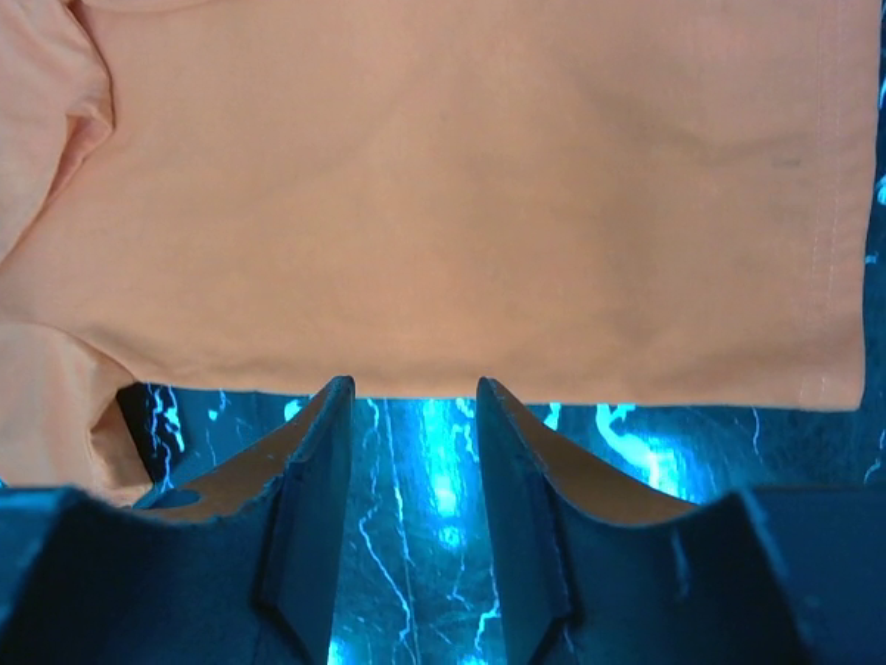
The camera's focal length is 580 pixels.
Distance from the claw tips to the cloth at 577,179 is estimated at 15.1cm.
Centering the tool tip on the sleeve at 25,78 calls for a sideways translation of 23.8cm to the left.
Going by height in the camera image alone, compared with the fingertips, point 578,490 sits lower.
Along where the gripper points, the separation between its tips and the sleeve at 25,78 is 25.6cm.
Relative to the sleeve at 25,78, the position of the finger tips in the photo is lower.
